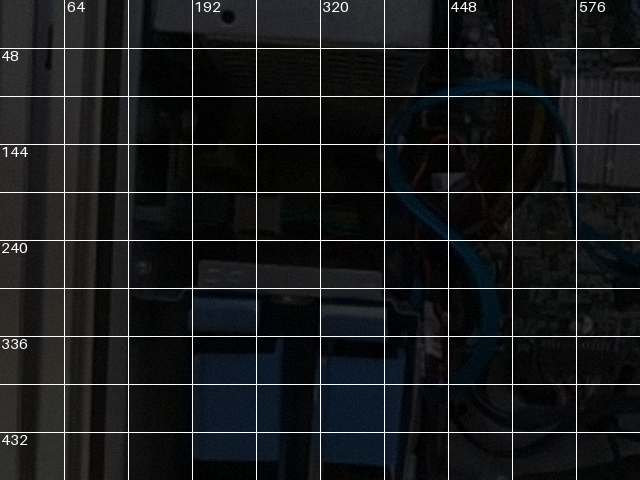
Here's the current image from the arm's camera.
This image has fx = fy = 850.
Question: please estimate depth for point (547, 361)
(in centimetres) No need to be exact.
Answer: ~33cm.

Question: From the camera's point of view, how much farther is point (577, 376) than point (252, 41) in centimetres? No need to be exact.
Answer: ~14cm.

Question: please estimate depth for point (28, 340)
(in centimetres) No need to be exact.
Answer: ~36cm.

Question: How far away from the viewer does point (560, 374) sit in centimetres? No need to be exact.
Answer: ~33cm.

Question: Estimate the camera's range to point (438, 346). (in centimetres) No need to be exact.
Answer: ~29cm.

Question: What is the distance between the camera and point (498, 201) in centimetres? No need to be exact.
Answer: ~28cm.

